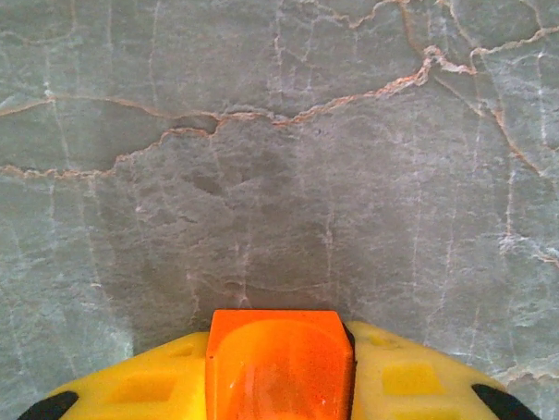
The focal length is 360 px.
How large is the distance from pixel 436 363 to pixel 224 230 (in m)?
0.054

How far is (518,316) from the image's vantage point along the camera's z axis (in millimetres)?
105

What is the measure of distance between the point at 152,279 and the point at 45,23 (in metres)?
0.062

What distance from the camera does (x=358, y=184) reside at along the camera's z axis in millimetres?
92

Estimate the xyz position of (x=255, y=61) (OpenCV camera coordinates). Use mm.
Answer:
(-6, -34, 84)

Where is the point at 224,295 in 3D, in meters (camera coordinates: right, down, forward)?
(-0.014, 0.022, 0.093)

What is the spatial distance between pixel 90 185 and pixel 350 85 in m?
0.066

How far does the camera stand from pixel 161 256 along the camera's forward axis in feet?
0.293

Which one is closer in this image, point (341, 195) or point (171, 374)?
point (171, 374)

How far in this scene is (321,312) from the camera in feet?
0.304

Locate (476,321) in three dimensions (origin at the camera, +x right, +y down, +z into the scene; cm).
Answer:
(5.6, 3.2, 10.3)

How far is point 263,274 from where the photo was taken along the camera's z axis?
93mm

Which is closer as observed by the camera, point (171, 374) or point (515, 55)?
point (171, 374)

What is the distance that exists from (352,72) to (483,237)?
5.7 centimetres

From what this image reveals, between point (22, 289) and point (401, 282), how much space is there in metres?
0.096

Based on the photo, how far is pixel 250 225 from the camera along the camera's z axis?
9.1cm

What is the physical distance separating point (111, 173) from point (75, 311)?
1.41 inches

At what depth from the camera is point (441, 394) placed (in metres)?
0.060

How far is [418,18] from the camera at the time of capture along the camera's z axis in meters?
0.087

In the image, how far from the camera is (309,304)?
3.78 inches
